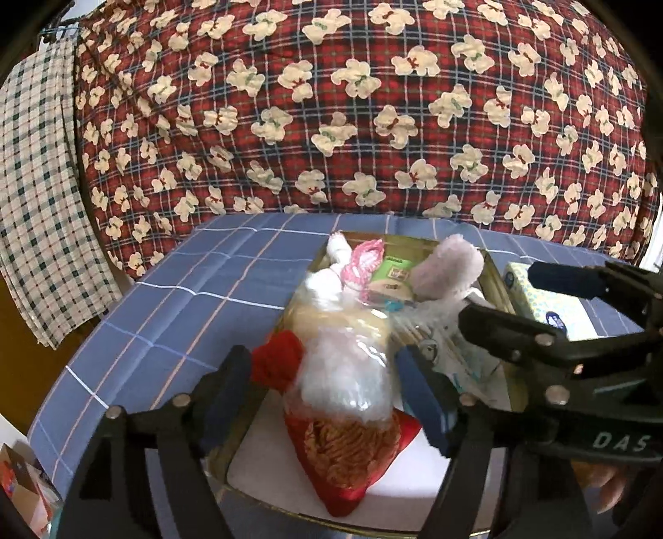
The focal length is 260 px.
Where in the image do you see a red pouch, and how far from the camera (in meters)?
[352,460], 0.112 meters

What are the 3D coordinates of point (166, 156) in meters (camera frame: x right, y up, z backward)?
(-0.378, 0.304, -0.464)

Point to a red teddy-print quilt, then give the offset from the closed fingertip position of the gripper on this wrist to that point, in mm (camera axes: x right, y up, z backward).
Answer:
(352, 104), offset (44, 318, -196)

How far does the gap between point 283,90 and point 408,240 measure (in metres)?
0.318

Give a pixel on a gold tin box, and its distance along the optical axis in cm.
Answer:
[248,419], 15.1 cm

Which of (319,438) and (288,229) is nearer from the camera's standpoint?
(319,438)

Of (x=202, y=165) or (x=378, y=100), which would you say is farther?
(x=202, y=165)

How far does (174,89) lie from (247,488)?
61.2cm

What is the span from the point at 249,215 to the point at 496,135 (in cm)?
51.0

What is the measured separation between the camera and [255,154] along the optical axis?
0.413 metres

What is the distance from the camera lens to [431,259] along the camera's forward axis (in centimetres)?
20.6

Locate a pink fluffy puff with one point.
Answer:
(449, 270)

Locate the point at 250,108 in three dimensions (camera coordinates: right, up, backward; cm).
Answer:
(-12.9, 30.6, -35.3)

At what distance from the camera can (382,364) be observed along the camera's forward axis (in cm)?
12.6

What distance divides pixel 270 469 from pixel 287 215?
0.444 meters

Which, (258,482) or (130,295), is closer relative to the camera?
(258,482)

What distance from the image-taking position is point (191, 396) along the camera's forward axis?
0.241ft

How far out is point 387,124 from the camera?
340mm

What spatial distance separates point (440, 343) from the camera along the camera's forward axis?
6.39 inches

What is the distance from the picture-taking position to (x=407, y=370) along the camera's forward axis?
10.0 cm

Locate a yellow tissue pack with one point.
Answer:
(546, 307)

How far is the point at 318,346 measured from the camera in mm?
126
